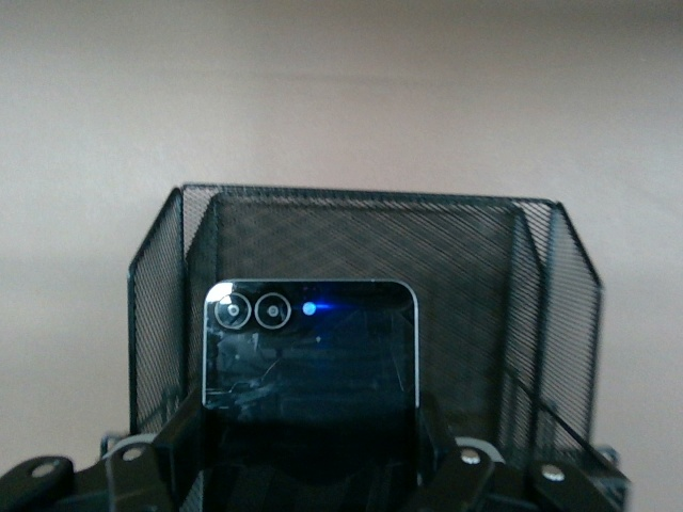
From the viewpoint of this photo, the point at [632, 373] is 34.2 cm away.
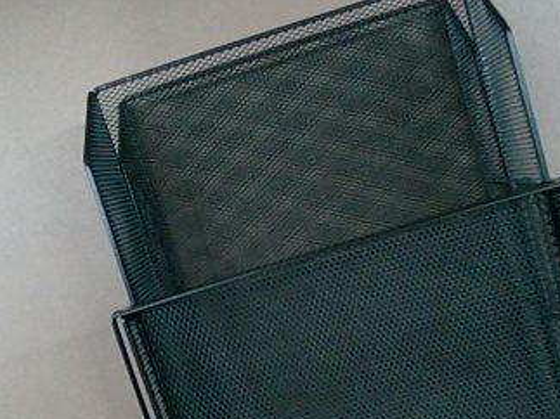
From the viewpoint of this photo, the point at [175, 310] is 38.2 cm away.
